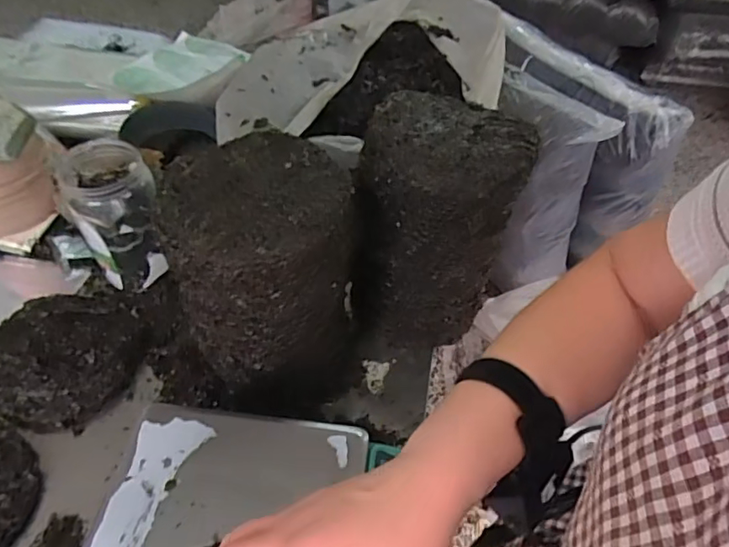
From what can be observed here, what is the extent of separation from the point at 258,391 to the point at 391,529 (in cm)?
50.4

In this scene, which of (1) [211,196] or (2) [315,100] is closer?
(1) [211,196]

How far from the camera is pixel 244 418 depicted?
0.563m

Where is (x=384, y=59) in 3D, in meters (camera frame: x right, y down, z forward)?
(0.042, -0.448, 1.145)

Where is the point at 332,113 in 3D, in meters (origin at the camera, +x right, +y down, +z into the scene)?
(-0.062, -0.309, 1.063)

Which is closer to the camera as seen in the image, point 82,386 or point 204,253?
point 204,253

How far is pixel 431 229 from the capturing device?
2.143ft

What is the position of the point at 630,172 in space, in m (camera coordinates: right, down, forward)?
(0.569, -0.215, 1.144)

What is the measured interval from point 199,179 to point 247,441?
29.0cm

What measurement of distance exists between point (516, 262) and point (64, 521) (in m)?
1.091

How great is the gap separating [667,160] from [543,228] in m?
0.300

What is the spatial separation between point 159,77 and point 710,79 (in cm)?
232.0

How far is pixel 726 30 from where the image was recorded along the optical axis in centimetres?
219.4

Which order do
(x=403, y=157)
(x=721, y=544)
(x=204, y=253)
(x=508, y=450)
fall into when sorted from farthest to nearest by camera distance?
(x=403, y=157) → (x=204, y=253) → (x=508, y=450) → (x=721, y=544)

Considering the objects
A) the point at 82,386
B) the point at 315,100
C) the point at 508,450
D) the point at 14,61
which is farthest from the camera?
the point at 14,61

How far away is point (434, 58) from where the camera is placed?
3.762ft

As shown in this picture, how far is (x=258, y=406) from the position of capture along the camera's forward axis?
784 mm

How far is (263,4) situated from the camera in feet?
8.613

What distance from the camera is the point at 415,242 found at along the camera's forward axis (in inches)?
26.49

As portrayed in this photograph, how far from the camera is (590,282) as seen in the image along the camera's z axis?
37.9 centimetres

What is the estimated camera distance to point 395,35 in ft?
3.902

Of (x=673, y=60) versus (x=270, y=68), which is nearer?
(x=270, y=68)

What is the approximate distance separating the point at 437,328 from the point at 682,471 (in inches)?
24.34
